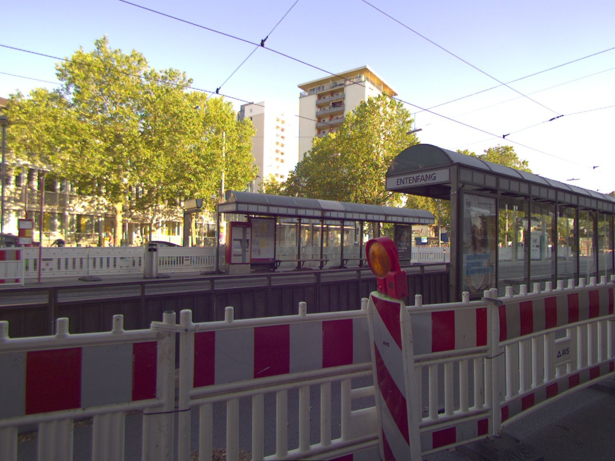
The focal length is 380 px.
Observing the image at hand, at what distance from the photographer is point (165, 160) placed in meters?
35.7

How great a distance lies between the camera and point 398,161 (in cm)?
759

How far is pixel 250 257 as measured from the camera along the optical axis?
15524 mm

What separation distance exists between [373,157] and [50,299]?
37.8 metres

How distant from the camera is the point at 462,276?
677 cm

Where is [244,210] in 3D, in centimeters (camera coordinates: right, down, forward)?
(-259, -78, 1547)

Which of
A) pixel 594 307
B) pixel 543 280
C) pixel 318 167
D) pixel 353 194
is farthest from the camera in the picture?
pixel 318 167

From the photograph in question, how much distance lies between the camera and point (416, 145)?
723 centimetres

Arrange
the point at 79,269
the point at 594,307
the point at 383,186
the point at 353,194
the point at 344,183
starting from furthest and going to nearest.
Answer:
the point at 344,183 > the point at 353,194 > the point at 79,269 > the point at 383,186 > the point at 594,307

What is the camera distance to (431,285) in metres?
6.31

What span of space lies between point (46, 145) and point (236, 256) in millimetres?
21291

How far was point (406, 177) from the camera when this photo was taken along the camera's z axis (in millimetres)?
7438

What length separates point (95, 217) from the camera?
4025 centimetres

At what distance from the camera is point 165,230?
5085 centimetres

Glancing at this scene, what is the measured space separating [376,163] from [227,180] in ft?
54.7

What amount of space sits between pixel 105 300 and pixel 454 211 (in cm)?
771

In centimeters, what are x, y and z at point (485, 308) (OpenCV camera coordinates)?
(334, 141, 714)

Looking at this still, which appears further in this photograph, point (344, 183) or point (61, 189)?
point (344, 183)

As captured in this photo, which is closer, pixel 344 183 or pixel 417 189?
pixel 417 189

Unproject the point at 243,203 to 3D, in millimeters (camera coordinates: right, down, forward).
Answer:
(-2292, -931, 13580)

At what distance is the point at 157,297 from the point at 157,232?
1600 inches

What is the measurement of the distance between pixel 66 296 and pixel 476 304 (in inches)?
362

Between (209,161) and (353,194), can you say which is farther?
(353,194)
